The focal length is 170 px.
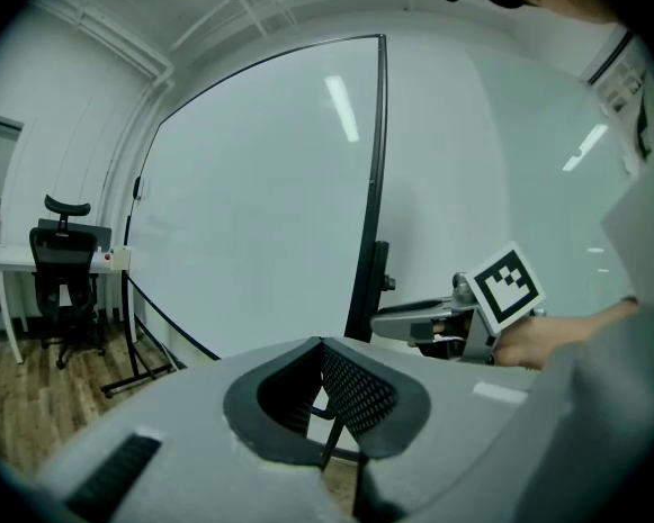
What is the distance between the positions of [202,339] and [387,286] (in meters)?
0.48

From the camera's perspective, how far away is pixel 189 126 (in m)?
0.48

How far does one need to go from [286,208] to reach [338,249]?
0.13 meters

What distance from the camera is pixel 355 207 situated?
0.26m

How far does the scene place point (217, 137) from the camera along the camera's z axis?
0.39 metres

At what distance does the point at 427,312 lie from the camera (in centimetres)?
18.9

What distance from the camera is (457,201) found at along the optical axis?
558mm

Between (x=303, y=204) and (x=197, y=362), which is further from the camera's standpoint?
(x=197, y=362)

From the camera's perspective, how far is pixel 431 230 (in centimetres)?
58.7

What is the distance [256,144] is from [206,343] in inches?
20.77

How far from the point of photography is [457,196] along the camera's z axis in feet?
1.83

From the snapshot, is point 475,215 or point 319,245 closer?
point 319,245

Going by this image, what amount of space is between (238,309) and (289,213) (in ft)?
0.77

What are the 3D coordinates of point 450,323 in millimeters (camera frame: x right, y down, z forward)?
(142, 72, 167)

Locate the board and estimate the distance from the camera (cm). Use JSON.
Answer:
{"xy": [263, 195], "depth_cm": 32.5}

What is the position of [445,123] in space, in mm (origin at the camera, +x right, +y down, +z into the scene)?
(549, -629, 553)

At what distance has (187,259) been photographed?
1.327 feet

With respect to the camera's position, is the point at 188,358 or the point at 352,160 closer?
the point at 352,160
